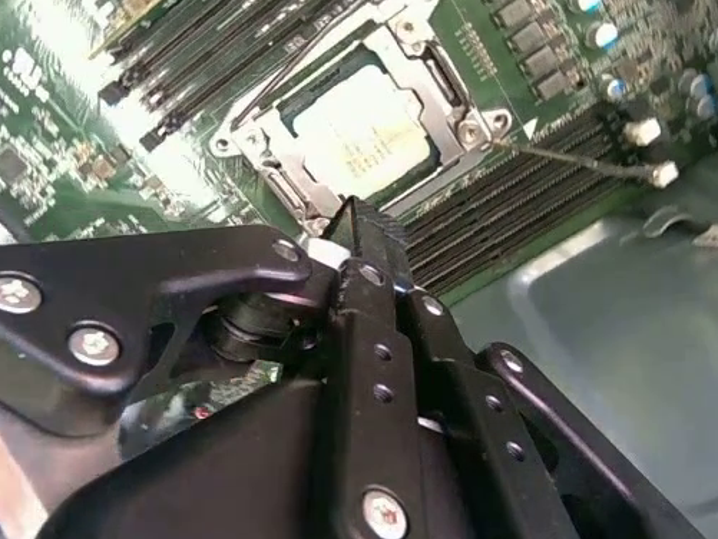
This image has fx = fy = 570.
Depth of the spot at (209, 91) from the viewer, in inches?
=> around 8.3 in
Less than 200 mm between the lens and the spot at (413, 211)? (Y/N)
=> N
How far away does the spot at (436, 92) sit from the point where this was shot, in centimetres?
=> around 21.5 cm
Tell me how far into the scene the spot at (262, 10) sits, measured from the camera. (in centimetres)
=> around 20.0 cm
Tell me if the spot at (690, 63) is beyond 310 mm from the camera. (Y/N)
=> N
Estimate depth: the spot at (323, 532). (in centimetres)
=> around 6.2 cm
